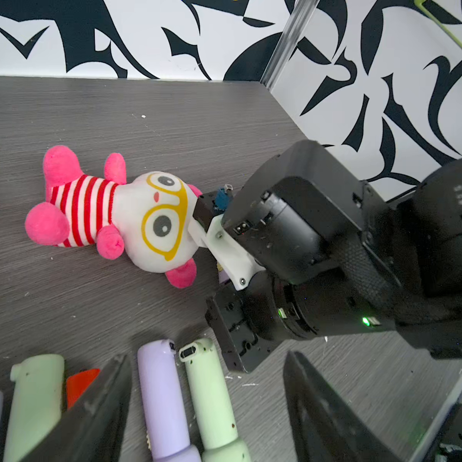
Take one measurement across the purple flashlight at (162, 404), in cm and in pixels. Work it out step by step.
Real size ≈ 3.6 cm
Edge pixels: (143, 409), (182, 400)
Size in pixels = √((182 − 143)² + (409 − 400)²) = 40 px
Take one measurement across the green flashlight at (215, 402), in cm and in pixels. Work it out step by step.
Real size ≈ 3.6 cm
Edge pixels: (194, 409), (230, 398)
Size in pixels = √((230 − 194)² + (409 − 398)²) = 38 px
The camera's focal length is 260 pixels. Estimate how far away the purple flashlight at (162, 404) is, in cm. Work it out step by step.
Depth = focal length × real size ÷ size in pixels = 260 × 3.6 ÷ 40 = 23.4 cm
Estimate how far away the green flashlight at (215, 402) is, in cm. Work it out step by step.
Depth = focal length × real size ÷ size in pixels = 260 × 3.6 ÷ 38 = 24.6 cm
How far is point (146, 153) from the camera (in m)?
0.44
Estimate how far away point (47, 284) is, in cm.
28.4
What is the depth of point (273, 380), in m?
0.31
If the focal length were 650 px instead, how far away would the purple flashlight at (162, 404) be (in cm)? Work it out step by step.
Depth = focal length × real size ÷ size in pixels = 650 × 3.6 ÷ 40 = 58.5 cm
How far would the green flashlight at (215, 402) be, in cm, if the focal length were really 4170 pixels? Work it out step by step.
Depth = focal length × real size ÷ size in pixels = 4170 × 3.6 ÷ 38 = 395.1 cm
